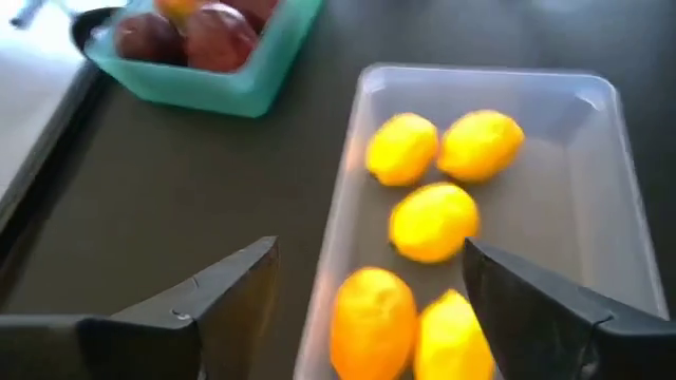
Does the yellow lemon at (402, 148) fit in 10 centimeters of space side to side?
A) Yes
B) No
A

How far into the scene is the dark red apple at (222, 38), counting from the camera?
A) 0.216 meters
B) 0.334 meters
B

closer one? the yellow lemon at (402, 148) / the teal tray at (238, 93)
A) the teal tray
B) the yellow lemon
B

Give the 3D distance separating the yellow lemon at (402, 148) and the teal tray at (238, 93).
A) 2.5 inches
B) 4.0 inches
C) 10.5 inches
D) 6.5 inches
D

